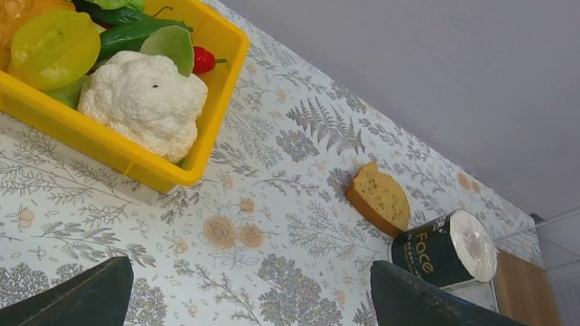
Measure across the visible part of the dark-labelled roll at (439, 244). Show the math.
Real size ≈ 9.1 cm
Edge pixels: (430, 221), (457, 287)
Apparent size = √((457 - 430)² + (287 - 221)²) = 71 px
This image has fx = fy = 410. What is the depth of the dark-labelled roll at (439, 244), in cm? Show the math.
Depth = focal length · real size / apparent size = 410 · 9.1 / 71 = 52.5 cm
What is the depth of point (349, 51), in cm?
67.1
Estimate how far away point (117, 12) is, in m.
0.446
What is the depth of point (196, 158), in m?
0.406
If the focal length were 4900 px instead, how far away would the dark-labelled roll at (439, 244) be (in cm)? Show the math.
Depth = focal length · real size / apparent size = 4900 · 9.1 / 71 = 628.0 cm
